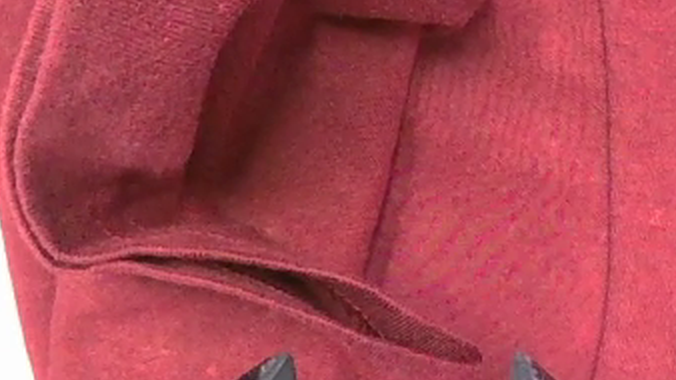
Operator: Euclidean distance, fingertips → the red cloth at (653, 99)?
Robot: 7.5 cm
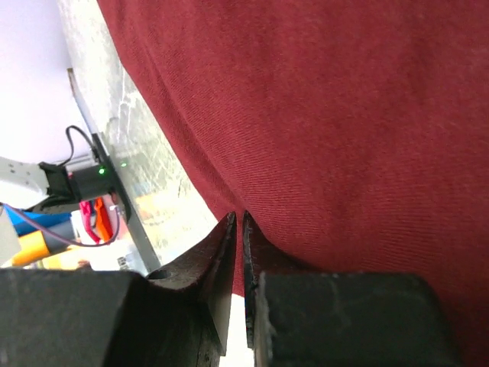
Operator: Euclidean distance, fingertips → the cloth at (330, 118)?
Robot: 7.4 cm
